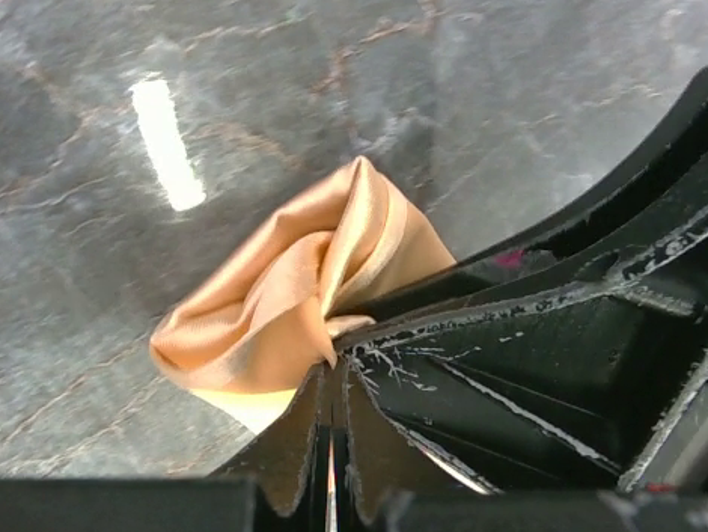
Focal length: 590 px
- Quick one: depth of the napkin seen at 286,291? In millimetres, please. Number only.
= 141
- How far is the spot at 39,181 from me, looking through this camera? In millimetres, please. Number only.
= 126
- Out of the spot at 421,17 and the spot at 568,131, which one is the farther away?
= spot at 568,131
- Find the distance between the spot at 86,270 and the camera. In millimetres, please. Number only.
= 138
